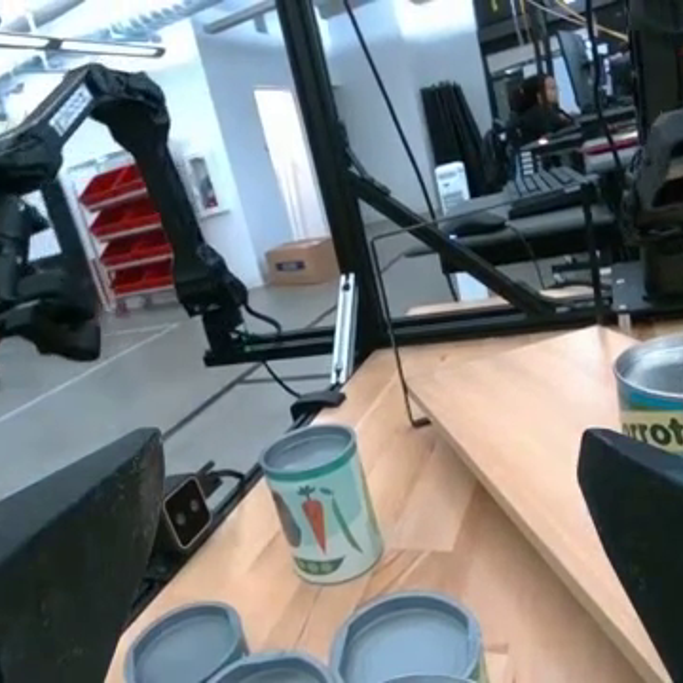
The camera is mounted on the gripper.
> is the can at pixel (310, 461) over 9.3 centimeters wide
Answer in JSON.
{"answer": false}
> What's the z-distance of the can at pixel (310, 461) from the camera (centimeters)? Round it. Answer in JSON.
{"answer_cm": 39}
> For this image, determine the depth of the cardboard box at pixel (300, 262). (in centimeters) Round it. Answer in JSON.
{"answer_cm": 514}
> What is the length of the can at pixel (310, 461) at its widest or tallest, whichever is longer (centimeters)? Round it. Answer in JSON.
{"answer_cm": 10}
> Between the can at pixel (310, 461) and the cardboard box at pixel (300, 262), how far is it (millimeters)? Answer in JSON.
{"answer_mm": 4806}
